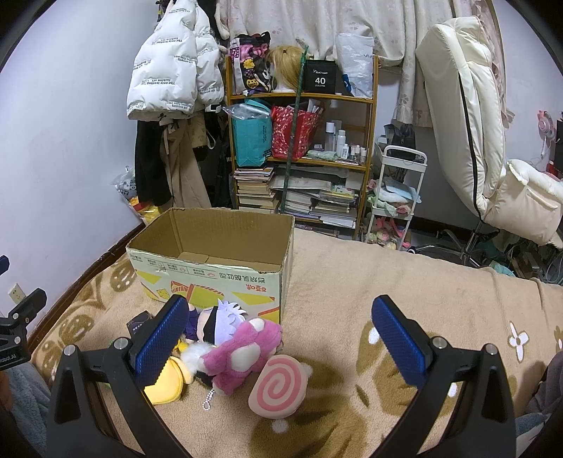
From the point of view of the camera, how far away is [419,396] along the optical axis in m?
0.04

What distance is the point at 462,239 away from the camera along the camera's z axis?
113.8 cm

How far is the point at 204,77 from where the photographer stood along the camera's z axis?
0.71 m

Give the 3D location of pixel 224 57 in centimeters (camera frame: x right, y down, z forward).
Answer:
(-26.9, -84.3, 75.6)

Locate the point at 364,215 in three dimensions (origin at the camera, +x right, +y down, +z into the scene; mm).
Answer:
(485, -106, 1194)

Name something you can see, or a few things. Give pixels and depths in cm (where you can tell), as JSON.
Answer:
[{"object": "blanket", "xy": [352, 282], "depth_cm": 38.1}, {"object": "swirl cushion", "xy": [278, 386], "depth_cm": 19.3}, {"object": "open cardboard box", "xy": [218, 261]}]

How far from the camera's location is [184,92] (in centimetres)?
64.0

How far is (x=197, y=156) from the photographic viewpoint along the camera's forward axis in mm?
1075

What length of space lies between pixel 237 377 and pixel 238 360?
0.081ft

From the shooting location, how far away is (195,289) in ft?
0.92

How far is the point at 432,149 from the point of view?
37.51 inches

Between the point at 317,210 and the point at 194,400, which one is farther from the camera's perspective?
the point at 317,210

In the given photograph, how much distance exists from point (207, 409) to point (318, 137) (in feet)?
3.89

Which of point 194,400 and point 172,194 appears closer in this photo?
point 194,400

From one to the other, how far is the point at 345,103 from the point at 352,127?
15.0 centimetres

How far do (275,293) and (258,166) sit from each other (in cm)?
90.2

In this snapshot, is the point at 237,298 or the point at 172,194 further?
the point at 172,194

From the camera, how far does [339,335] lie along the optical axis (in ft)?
0.96
